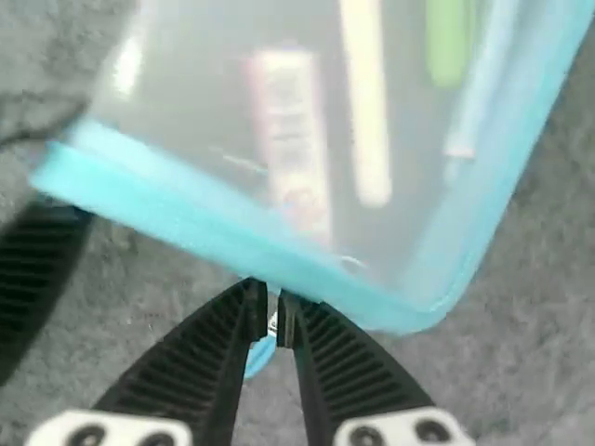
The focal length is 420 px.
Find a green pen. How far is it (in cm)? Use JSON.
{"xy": [446, 36], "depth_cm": 17.3}
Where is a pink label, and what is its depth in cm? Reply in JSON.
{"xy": [289, 131], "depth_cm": 17.9}
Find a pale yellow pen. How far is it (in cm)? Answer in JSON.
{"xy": [365, 102], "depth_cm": 17.8}
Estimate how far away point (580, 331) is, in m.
0.234
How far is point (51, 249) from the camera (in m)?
0.114
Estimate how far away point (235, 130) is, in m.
0.177
